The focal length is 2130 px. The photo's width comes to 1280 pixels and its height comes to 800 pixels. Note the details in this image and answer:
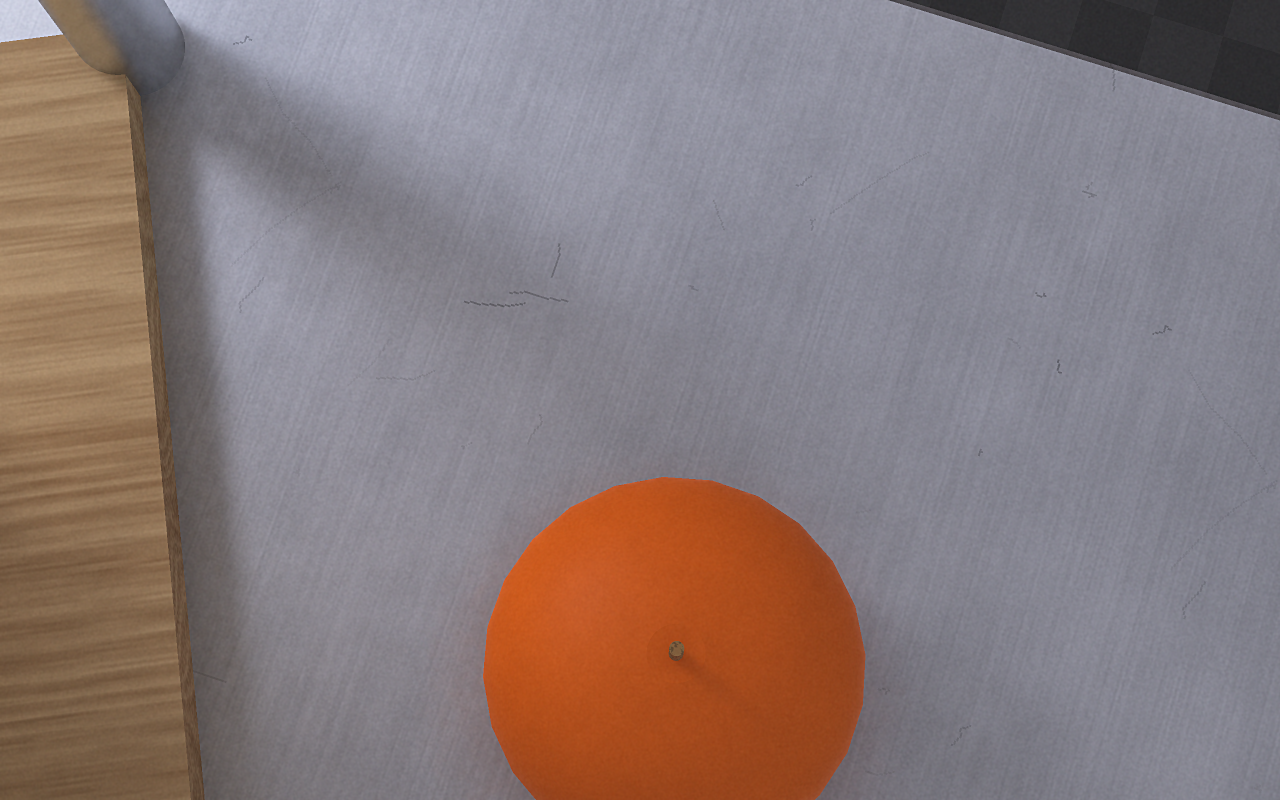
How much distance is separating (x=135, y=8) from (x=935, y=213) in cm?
16.6

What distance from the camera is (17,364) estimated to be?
0.423m

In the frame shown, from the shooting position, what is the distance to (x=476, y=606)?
0.426 m

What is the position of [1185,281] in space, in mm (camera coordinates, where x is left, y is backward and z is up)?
(-112, -439, 24)

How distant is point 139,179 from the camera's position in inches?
17.15

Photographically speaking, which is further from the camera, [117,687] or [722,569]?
[117,687]

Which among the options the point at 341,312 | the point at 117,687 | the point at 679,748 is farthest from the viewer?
the point at 341,312

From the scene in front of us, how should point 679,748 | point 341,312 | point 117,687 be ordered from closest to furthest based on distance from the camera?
point 679,748
point 117,687
point 341,312

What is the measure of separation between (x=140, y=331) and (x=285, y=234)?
0.123 ft

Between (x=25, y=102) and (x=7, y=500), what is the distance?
0.082 meters

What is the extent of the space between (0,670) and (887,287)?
0.192m

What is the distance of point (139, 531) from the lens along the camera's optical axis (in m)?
0.417

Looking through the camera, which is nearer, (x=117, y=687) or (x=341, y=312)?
(x=117, y=687)

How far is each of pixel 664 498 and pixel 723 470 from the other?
2.19 inches

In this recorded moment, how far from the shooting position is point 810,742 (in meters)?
0.368

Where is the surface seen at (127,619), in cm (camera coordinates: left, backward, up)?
(9.9, -41.3, -4.3)

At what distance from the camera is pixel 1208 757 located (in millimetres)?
420

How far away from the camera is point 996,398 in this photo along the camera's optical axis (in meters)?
0.434

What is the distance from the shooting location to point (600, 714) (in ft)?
1.185

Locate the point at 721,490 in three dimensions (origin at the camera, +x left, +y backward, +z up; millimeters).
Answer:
(-15, -384, -16)

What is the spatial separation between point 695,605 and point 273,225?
13.7 centimetres

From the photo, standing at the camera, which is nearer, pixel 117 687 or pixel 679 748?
pixel 679 748

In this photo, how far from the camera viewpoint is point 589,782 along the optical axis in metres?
0.366
